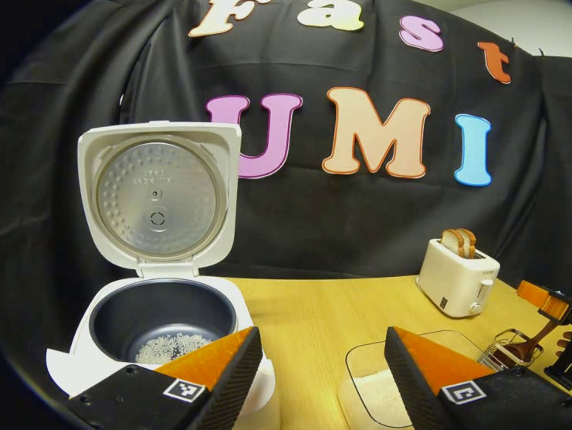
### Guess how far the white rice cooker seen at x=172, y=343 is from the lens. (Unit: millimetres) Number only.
306

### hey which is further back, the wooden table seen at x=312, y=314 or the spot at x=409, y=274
spot at x=409, y=274

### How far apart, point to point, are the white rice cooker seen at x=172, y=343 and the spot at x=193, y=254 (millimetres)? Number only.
166

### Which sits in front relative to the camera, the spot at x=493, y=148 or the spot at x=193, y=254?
spot at x=193, y=254

